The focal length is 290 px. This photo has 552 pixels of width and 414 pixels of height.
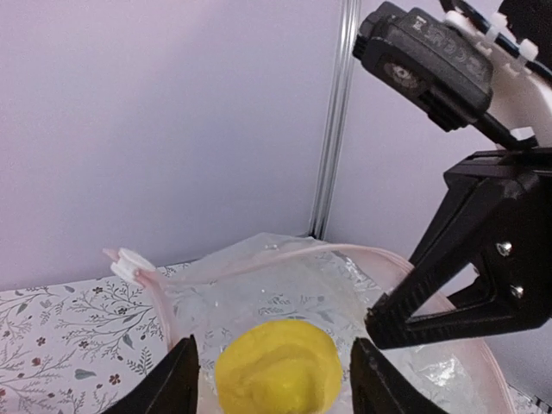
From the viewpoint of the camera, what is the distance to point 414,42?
7.9 cm

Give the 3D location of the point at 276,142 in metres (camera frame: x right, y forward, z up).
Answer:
(0.006, 0.607, 0.127)

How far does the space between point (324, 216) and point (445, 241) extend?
0.648 metres

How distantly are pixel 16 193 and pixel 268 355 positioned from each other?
1.623ft

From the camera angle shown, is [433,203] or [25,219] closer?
[25,219]

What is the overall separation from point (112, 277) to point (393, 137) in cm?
61.0

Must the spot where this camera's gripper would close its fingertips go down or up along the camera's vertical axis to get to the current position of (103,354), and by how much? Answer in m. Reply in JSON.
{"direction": "down", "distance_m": 0.158}

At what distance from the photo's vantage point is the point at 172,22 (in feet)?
1.317

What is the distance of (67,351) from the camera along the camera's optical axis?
0.310m

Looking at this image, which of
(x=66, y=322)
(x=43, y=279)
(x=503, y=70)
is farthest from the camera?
(x=43, y=279)

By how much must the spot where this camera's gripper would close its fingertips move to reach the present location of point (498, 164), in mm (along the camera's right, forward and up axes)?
(99, 10, 69)

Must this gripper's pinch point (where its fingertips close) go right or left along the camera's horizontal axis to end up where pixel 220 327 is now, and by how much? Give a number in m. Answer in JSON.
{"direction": "left", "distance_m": 0.081}

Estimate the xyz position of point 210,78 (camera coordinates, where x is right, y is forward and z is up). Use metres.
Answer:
(-0.112, 0.479, 0.219)

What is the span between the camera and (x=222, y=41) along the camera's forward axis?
461 mm

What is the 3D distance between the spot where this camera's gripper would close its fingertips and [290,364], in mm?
9

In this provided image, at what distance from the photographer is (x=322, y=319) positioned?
0.456m

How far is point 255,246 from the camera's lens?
65.2cm

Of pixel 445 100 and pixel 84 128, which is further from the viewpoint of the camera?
pixel 84 128

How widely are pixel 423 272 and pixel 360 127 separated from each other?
1.891 feet

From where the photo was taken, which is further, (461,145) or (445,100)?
(461,145)

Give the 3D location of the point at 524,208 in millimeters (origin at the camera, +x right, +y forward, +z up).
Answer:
(87, 76, -2)

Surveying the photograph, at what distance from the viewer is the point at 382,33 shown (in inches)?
3.24

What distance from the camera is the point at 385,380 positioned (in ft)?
0.210

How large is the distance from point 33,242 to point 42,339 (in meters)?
0.175

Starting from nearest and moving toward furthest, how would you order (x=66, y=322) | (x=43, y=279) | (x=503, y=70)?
(x=503, y=70)
(x=66, y=322)
(x=43, y=279)

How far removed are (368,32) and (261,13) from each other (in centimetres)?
49.2

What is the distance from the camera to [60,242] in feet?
1.395
